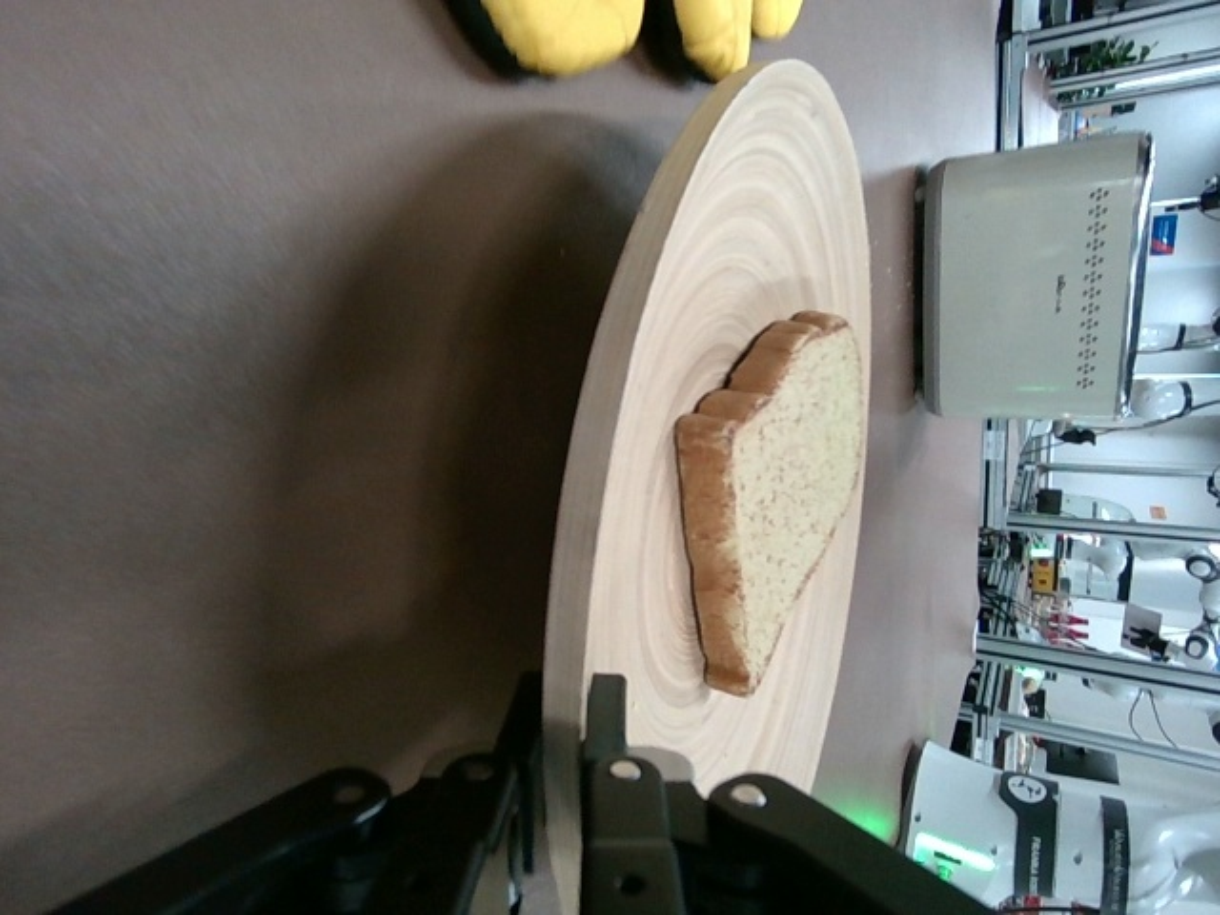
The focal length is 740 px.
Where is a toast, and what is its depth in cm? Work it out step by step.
Position in the image: (772, 496)
Opposite edges: (764, 328), (779, 635)
Size in pixels = sqrt((779 - 764)^2 + (635 - 328)^2) = 307 px
Real size ≈ 11.4 cm
Distance from the camera = focal length * real size / size in pixels = 740 * 11.4 / 307 = 27.5 cm
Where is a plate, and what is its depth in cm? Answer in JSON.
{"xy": [744, 286], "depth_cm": 25.0}
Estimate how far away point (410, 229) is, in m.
0.170
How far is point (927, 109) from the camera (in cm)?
71.1
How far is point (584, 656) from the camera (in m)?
0.132
